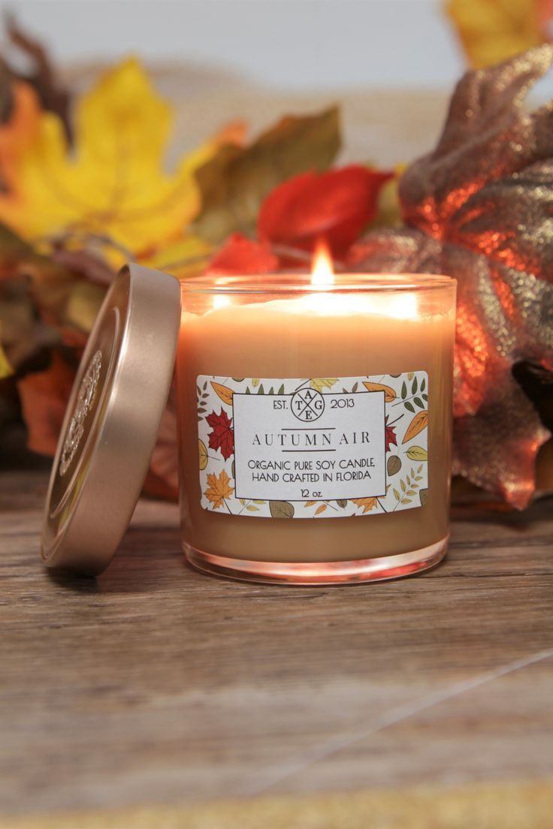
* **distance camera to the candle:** 44.1 centimetres
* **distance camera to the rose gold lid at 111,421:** 42.9 centimetres
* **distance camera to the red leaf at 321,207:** 58.3 centimetres
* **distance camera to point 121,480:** 43.2 centimetres
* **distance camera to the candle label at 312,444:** 44.2 centimetres
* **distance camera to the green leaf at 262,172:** 62.0 centimetres
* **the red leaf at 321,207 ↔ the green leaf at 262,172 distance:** 4.9 centimetres
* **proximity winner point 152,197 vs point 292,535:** point 292,535
